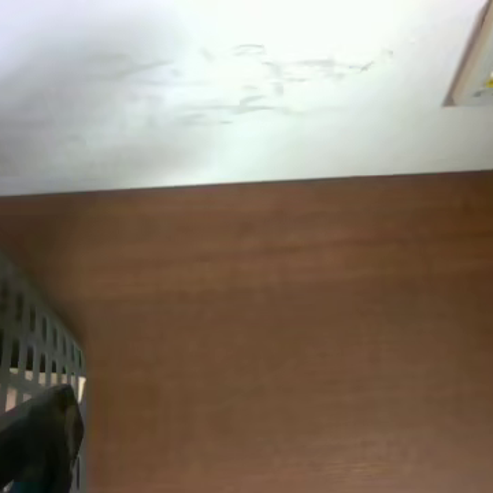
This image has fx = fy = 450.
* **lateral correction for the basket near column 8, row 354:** Left.
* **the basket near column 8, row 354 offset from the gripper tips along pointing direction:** 15 cm.
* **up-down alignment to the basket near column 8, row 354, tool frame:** Down 11 cm.
